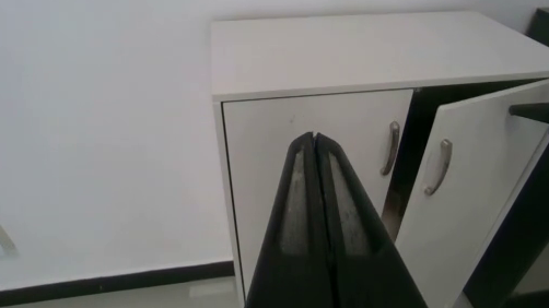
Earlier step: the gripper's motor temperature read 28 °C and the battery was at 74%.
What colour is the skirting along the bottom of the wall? The skirting is black.
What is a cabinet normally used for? Storing things.
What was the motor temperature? The motor temperature was 28 °C.
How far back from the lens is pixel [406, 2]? 0.684 metres
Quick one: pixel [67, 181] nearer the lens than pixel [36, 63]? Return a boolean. false
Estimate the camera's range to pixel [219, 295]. 1.059 metres
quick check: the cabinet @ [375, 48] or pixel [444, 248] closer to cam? the cabinet @ [375, 48]
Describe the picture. A robot's dark gripper points toward a white two-door cabinet with its right door partly open, standing beside a plain wall.
